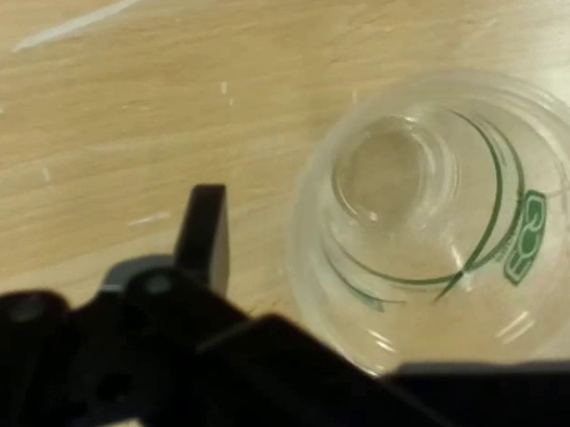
depth check: point (90, 342) vs point (341, 320), which is farther
=> point (341, 320)
What depth would a depth sensor at the camera report for point (290, 257)?
=> around 11.9 inches
How far is point (220, 325) away from point (22, 426)?
=> around 1.1 inches
Looking at this photo, would you say point (22, 426) is nearer to the camera than point (460, 85)? Answer yes or no.
=> yes
Q: distance between point (290, 257) and point (90, 342)?
=> around 7.8 inches
